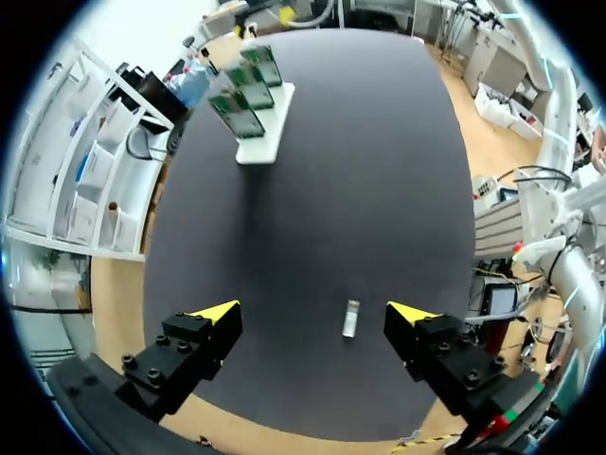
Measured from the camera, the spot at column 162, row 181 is 134 centimetres away.
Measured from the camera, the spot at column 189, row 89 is 122 centimetres away.
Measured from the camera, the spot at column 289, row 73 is 40 centimetres away.
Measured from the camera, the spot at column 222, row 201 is 35 centimetres away.
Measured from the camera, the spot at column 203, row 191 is 36 centimetres away.
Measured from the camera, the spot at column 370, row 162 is 32 centimetres away.
